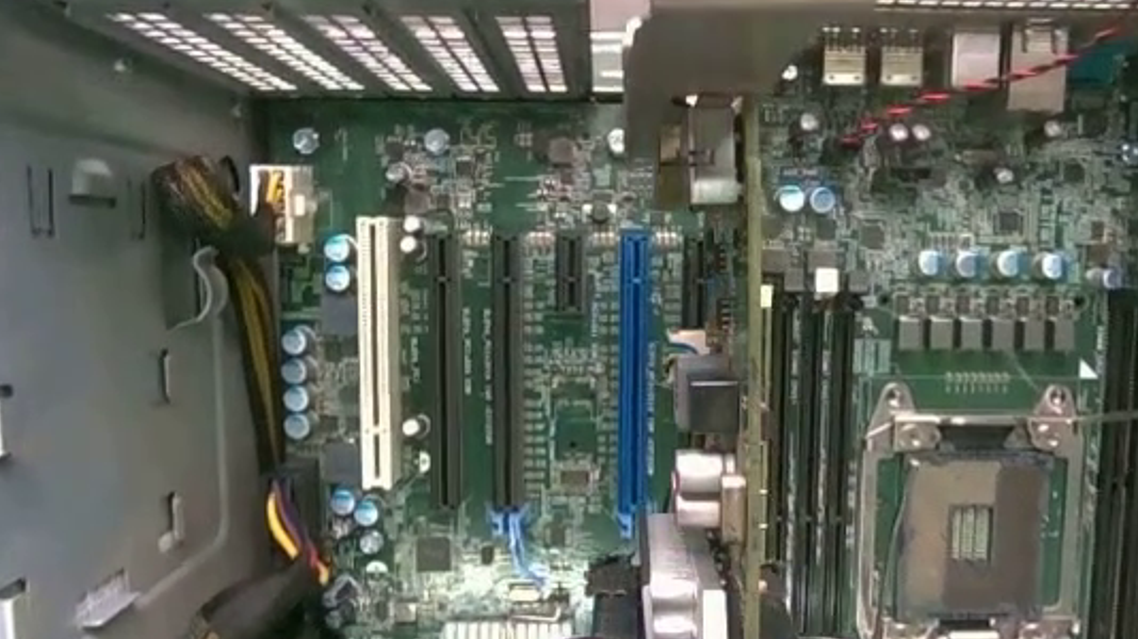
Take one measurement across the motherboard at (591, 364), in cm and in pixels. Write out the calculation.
Actual size: about 27.3 cm
Edge pixels: (281, 370), (1112, 355)
Size in pixels = sqrt((1112 - 281)^2 + (370 - 355)^2) = 831 px
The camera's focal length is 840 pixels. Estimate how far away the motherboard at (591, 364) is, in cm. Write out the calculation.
Depth = focal length * actual size / size in pixels = 840 * 27.3 / 831 = 27.6 cm
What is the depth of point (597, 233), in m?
0.27
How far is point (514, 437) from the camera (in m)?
0.27
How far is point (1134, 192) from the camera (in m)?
0.28
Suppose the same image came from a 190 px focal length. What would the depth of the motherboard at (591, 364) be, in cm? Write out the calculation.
Depth = focal length * actual size / size in pixels = 190 * 27.3 / 831 = 6.2 cm
